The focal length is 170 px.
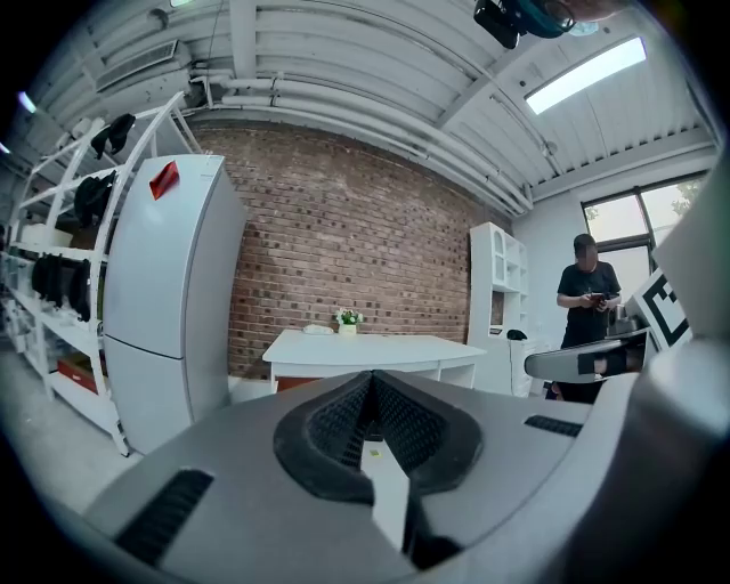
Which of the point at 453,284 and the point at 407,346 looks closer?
the point at 407,346

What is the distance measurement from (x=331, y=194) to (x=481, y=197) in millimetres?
2072

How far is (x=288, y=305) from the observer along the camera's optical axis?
3.642 ft

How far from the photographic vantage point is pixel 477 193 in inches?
74.36

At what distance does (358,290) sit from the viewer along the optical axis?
1.292m

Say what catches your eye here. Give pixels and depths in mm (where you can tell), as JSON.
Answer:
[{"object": "desk", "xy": [378, 348], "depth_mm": 876}, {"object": "person", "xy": [587, 308]}]

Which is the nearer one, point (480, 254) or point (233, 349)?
point (233, 349)

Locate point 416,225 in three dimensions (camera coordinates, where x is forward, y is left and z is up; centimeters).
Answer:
(151.8, -47.2, 59.1)

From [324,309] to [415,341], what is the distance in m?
0.677

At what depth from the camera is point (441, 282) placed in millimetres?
1588

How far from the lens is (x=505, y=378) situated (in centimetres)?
112.9

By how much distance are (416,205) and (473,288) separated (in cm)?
101.3

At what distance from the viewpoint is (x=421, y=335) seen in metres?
1.392

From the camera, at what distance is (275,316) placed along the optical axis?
1075 millimetres

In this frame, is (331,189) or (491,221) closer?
(331,189)

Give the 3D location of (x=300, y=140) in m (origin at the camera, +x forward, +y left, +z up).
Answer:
(1.167, 0.571, 1.284)

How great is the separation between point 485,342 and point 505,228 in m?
1.944

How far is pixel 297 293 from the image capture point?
113.5cm
